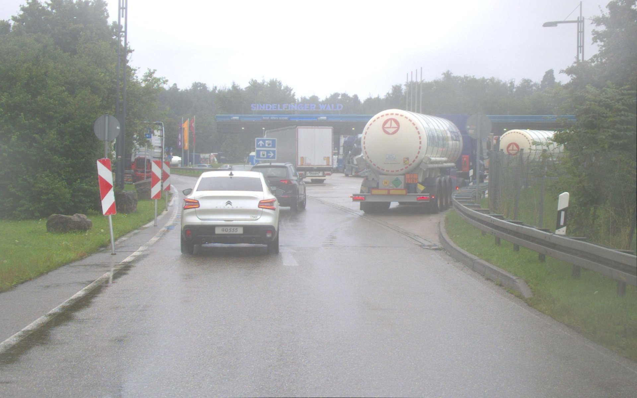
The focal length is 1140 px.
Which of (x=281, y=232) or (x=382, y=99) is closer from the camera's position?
(x=281, y=232)

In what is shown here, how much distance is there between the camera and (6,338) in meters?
9.67

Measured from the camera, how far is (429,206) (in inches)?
1380

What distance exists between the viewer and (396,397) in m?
7.86

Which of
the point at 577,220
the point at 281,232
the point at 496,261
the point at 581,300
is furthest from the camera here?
the point at 281,232

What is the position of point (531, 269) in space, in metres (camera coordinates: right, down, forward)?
(3.05, 1.05, 16.09)

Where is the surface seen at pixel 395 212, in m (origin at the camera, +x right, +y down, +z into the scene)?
(2.43, 0.52, 35.10)

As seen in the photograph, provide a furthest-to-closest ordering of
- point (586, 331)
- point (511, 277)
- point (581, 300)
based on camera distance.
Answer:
point (511, 277)
point (581, 300)
point (586, 331)

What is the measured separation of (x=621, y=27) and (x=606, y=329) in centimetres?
1586

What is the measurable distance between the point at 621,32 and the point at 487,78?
8724mm

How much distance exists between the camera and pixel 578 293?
14024 millimetres

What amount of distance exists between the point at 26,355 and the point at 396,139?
26181mm

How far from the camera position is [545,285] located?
14627 millimetres

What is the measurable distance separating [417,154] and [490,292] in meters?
20.3

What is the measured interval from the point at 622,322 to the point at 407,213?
2375 centimetres

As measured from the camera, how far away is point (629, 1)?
26856mm

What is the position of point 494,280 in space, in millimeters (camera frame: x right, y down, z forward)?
(2591, 1235, 16513)

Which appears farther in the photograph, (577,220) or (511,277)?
(511,277)

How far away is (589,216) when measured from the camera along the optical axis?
52.2ft

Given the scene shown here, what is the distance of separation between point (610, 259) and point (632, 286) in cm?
167

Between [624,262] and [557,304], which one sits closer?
[624,262]

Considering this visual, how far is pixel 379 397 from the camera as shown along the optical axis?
798 cm

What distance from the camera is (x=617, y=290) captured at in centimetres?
1392
